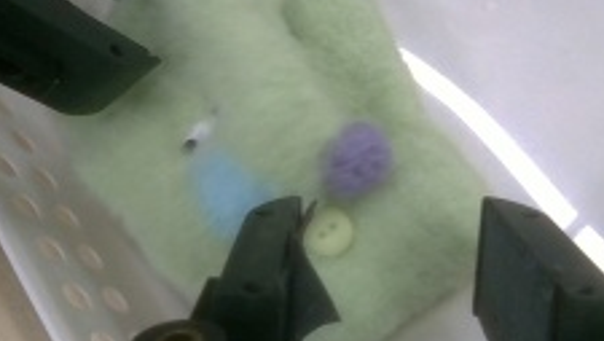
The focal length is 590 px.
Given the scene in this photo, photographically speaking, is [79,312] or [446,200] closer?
[446,200]

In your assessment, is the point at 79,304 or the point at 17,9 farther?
the point at 79,304

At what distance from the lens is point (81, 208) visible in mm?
186

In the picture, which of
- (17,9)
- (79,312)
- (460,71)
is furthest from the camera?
(460,71)

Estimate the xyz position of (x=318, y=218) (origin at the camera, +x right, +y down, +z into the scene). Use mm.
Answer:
(4, 11, 130)

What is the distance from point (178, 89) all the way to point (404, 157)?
0.055 meters

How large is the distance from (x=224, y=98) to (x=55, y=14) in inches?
1.44

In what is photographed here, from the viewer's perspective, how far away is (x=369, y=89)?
0.138 meters

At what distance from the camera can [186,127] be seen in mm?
129

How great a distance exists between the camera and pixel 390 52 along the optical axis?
0.141 metres

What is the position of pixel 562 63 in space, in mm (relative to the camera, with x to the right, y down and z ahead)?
(76, -31, 167)

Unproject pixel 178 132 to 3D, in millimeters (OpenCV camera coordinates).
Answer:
(-26, -8, 128)

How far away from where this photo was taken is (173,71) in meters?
0.141

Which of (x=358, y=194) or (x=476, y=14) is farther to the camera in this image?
(x=476, y=14)

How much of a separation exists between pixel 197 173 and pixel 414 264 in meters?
0.050

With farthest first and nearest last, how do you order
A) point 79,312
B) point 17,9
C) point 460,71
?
1. point 460,71
2. point 79,312
3. point 17,9

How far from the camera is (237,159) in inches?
4.87

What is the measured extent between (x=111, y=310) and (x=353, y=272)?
2.77 inches

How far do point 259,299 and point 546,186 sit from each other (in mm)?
115

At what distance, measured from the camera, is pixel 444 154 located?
5.02 inches

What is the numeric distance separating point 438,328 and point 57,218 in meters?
0.113

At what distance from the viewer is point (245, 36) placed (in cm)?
13.4

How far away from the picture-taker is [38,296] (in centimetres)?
13.8
